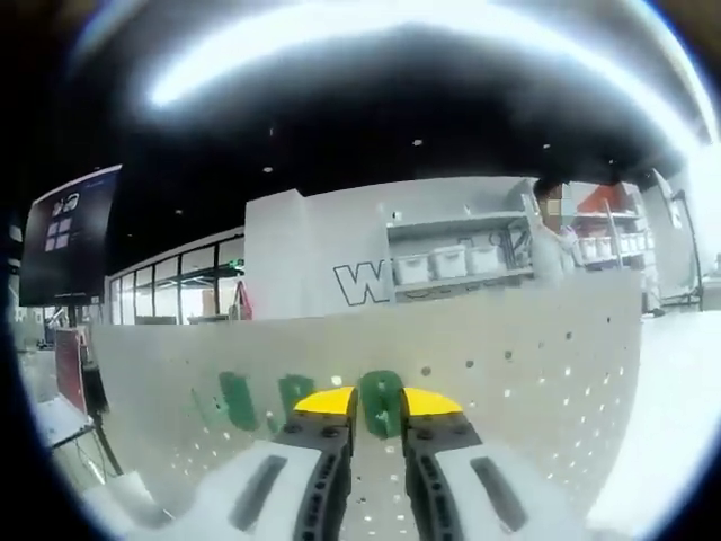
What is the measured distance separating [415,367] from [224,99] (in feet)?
7.214

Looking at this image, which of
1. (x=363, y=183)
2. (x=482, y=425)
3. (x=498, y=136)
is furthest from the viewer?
(x=363, y=183)

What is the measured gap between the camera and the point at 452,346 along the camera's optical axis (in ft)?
0.417

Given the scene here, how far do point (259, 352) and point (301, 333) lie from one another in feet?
0.110

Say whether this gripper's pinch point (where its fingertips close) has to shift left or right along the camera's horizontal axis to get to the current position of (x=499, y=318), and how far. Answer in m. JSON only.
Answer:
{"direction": "right", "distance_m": 0.063}

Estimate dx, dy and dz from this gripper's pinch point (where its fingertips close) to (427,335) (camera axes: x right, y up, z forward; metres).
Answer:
(0.018, 0.023, 0.001)

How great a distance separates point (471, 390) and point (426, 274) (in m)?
1.934

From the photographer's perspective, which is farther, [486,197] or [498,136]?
[486,197]

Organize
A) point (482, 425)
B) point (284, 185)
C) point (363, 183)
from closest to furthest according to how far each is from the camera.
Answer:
point (482, 425) → point (284, 185) → point (363, 183)

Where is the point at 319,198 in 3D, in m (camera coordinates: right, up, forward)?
(-0.687, 0.971, 2.801)

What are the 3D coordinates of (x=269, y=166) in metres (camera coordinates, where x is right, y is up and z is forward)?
(-1.126, 1.190, 2.187)

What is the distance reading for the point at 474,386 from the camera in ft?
0.404

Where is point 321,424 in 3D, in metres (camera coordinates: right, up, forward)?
(-0.018, -0.050, 0.069)

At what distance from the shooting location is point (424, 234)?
7.911 ft

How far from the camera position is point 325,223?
275.4 cm

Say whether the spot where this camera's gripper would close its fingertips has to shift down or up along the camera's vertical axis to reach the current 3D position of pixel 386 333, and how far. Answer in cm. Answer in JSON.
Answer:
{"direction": "up", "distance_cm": 2.4}

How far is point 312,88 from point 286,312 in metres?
2.245

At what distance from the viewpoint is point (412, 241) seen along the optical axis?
8.425 ft

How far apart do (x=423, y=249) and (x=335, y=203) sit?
3.906 ft

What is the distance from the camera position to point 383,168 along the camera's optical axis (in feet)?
8.263

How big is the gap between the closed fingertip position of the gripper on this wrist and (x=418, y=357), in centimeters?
1.7

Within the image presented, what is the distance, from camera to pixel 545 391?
0.118 m

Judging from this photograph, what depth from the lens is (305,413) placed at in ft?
0.255

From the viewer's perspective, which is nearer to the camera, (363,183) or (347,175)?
(347,175)

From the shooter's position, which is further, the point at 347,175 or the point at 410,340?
the point at 347,175

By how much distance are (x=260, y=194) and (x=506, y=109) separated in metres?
2.944

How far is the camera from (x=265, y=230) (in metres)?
2.647
